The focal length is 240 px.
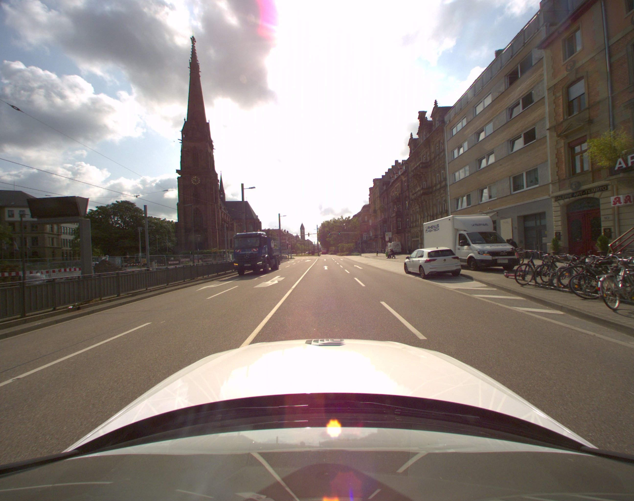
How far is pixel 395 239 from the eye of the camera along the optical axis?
55.0 metres

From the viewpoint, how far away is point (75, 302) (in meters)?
7.54

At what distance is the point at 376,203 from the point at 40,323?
6937cm

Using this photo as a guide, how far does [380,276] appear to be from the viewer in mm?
13360

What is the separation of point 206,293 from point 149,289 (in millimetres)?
3015

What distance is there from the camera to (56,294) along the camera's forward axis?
277 inches

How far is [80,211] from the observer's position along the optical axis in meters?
9.24

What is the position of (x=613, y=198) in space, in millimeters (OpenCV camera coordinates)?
(16220, -2792, 13165)

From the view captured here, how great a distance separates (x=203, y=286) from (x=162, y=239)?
7405 centimetres

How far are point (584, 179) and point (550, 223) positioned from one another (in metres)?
3.34

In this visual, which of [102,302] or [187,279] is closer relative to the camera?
[102,302]

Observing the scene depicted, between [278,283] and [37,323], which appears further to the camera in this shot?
[278,283]

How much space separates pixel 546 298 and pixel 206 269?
55.1ft

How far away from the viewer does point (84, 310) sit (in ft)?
25.0

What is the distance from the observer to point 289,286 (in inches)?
422

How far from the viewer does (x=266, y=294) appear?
29.2ft

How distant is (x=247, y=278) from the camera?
51.6 feet

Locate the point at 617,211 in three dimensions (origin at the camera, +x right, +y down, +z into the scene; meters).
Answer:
(16.38, -2.03, 13.11)

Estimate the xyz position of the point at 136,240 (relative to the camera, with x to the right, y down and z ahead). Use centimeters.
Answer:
(-5400, -248, 6917)

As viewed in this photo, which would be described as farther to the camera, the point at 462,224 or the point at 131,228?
the point at 131,228

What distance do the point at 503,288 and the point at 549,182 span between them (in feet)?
48.8

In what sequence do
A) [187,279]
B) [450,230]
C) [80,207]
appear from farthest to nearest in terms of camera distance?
[450,230] → [187,279] → [80,207]

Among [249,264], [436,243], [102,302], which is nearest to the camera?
[102,302]
